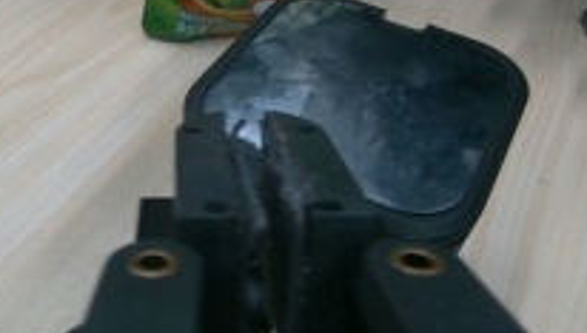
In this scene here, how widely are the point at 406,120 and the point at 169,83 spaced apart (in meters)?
0.159

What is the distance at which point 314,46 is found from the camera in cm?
16.4

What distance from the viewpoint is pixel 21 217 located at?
0.225 meters

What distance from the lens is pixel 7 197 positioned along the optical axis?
230 millimetres

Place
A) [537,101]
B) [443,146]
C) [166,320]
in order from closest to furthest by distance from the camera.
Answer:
[166,320] < [443,146] < [537,101]

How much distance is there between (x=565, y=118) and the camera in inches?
11.76

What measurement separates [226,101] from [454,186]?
0.184 ft

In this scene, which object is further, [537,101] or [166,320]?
[537,101]

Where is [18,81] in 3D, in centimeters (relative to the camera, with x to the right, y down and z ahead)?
(-12.8, -4.0, 27.2)

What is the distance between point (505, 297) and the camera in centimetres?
23.4

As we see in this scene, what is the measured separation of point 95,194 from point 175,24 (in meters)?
0.099

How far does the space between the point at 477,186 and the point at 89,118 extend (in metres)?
0.178

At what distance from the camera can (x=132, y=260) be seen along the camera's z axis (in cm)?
7.1

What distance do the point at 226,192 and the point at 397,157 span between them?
2.65 inches

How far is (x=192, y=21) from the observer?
11.39 inches

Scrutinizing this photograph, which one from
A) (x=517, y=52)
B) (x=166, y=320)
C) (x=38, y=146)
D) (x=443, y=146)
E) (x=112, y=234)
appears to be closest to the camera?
(x=166, y=320)

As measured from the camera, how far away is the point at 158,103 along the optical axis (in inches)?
10.77

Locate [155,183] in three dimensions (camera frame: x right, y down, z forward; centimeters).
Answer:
(-5.6, 0.7, 24.4)

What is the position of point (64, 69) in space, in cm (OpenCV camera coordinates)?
(-11.0, -4.6, 28.1)

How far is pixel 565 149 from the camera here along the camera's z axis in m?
0.286

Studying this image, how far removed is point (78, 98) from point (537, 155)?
0.661ft

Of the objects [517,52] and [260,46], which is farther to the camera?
[517,52]

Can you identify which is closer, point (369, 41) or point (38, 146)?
point (369, 41)
